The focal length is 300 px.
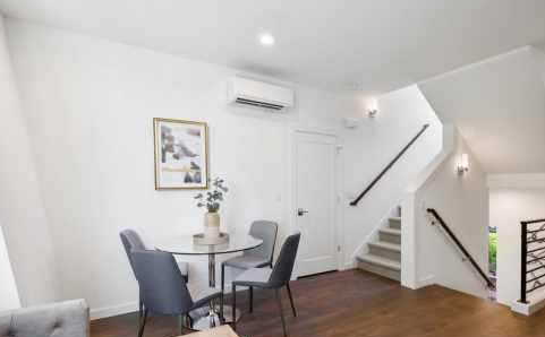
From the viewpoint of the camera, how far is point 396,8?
2.37m

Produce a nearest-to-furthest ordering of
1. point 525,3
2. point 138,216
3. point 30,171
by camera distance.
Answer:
point 525,3
point 30,171
point 138,216

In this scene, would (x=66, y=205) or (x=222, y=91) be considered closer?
(x=66, y=205)

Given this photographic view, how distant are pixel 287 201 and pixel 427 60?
2.36 meters

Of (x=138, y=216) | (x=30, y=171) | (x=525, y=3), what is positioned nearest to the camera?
(x=525, y=3)

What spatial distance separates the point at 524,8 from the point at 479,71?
3.73ft

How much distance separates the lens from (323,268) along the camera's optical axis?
13.9 ft

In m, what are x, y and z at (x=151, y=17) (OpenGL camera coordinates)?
(-1.01, 1.27, -2.68)

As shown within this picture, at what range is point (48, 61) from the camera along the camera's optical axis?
113 inches

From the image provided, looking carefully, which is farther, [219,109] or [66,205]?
[219,109]

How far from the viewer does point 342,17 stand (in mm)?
2539

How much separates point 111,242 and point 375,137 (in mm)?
3945

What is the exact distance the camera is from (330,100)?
14.5 feet

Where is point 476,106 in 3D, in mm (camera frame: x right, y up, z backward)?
(2647, 796, -3730)

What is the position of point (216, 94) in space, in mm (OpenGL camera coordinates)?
(-631, 855, -3596)

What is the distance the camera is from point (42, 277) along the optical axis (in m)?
2.33

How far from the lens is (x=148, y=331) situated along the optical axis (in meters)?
2.67

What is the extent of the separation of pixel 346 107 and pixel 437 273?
2687 millimetres

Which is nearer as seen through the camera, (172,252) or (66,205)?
(172,252)

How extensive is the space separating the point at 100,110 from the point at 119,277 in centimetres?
166

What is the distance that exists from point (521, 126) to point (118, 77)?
4665 mm

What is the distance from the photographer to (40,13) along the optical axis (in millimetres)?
2672

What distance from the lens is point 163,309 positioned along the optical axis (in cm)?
212
